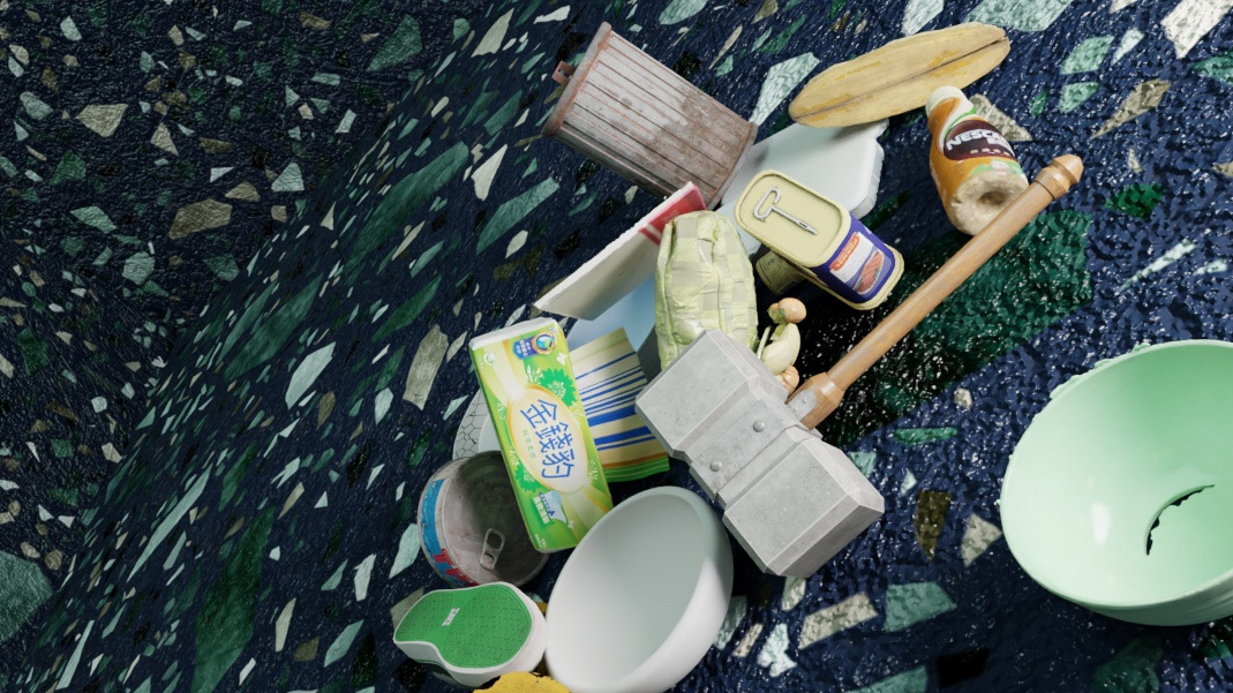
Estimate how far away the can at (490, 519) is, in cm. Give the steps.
Edge pixels: (457, 459), (517, 585)
Actual size: about 13.2 cm
Size in pixels = sqrt((517 - 457)^2 + (585 - 459)^2) = 140 px
Focal length: about 1060 px
Depth = focal length * actual size / size in pixels = 1060 * 13.2 / 140 = 99.9 cm
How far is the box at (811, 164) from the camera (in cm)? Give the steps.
Edge pixels: (719, 212), (886, 121)
Actual size: about 18.7 cm
Size in pixels = sqrt((886 - 719)^2 + (212 - 121)^2) = 190 px
Depth = focal length * actual size / size in pixels = 1060 * 18.7 / 190 = 104.3 cm
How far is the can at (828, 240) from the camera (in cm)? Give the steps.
Edge pixels: (744, 188), (895, 286)
Actual size: about 14.6 cm
Size in pixels = sqrt((895 - 744)^2 + (286 - 188)^2) = 180 px
Depth = focal length * actual size / size in pixels = 1060 * 14.6 / 180 = 86.0 cm
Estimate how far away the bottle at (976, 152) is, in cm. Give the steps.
Edge pixels: (933, 91), (997, 215)
Actual size: about 11.0 cm
Size in pixels = sqrt((997 - 933)^2 + (215 - 91)^2) = 140 px
Depth = focal length * actual size / size in pixels = 1060 * 11.0 / 140 = 83.3 cm
